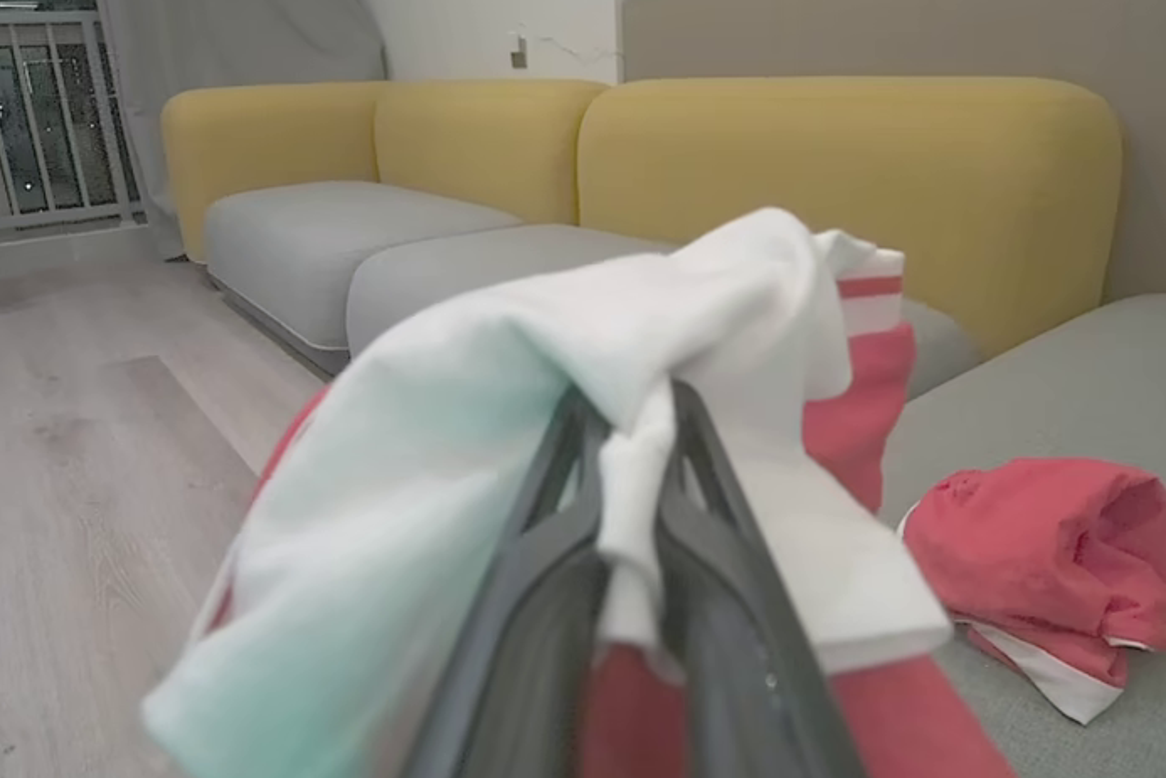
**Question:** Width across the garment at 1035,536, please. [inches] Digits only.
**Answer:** 5.8

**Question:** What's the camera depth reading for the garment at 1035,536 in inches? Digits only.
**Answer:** 19.1

